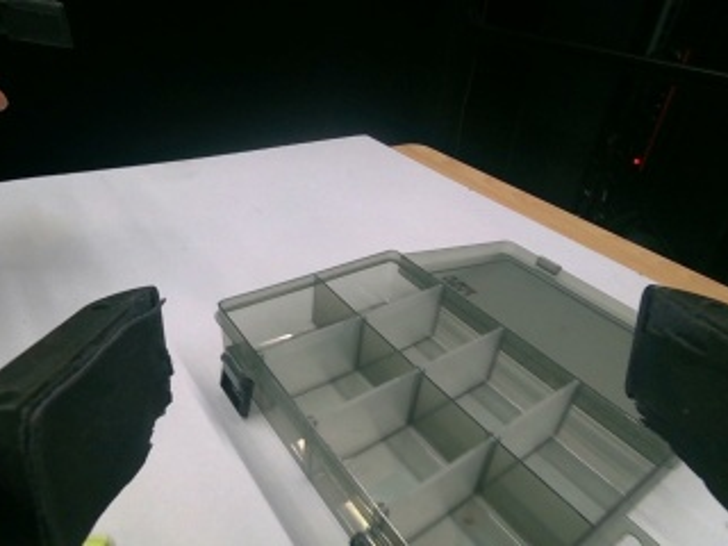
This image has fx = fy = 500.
Relative to the camera, the surface at (55, 35) sits at a depth of 29 cm.
The direct distance between the surface at (515, 292) and the surface at (458, 174) works out to 31 cm.
The z-distance from the camera to the surface at (515, 292) is 37 cm.
Looking at the surface at (94, 437) and the surface at (458, 174), what sits nearer the lens is the surface at (94, 437).
Out of the surface at (137, 240) and the surface at (672, 112), closest to the camera is the surface at (137, 240).
